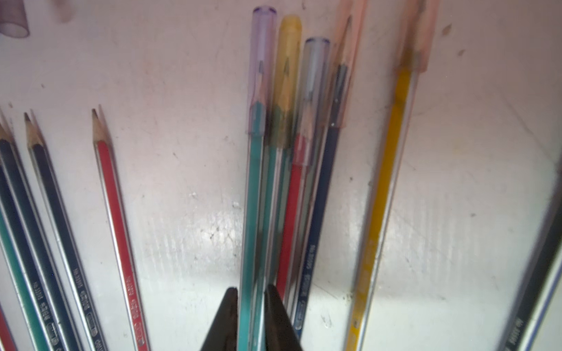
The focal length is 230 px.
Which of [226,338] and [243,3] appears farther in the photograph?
[243,3]

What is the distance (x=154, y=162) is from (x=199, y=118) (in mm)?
33

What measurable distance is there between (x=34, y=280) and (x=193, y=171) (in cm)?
13.1

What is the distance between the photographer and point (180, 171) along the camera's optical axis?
0.112 m

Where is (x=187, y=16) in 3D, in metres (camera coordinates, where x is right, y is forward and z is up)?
(-0.042, 0.097, 0.066)

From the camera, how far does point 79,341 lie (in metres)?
0.143

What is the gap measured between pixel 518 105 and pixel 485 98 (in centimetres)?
1.2

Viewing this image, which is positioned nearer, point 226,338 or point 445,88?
point 226,338

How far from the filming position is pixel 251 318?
12.3 centimetres

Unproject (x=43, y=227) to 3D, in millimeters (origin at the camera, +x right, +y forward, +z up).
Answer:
(-147, 128, -30)

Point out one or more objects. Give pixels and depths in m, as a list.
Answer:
- teal pencil (251, 212): 0.112 m

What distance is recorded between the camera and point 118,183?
0.382 feet

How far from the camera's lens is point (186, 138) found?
0.357 ft

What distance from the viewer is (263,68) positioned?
10.0 cm

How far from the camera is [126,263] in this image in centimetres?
12.4

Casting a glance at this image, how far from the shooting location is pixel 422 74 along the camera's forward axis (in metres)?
0.098

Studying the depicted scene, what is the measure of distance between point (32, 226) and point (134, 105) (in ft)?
0.336
